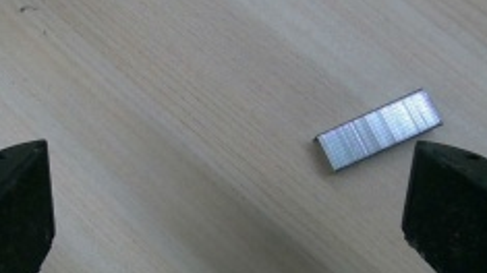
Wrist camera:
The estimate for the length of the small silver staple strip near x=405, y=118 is 0.04 m.
